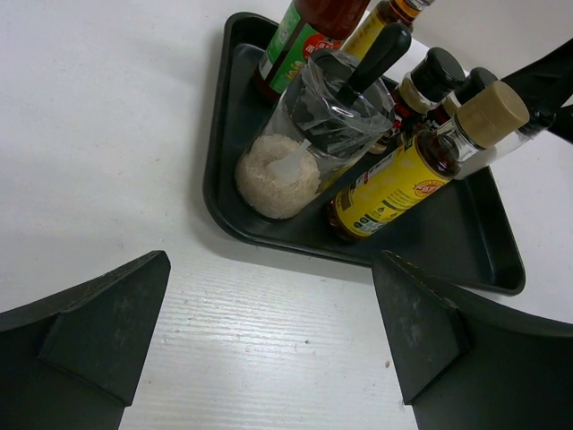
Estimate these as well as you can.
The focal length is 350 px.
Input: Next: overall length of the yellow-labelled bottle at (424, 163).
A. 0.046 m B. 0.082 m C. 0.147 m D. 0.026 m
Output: C.
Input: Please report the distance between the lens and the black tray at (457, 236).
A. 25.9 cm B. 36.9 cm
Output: B.
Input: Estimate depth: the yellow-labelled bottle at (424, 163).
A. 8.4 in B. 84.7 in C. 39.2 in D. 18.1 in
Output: A.
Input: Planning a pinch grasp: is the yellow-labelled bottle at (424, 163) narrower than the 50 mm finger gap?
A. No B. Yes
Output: B.
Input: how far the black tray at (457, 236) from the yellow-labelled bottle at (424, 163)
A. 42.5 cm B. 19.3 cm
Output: B.
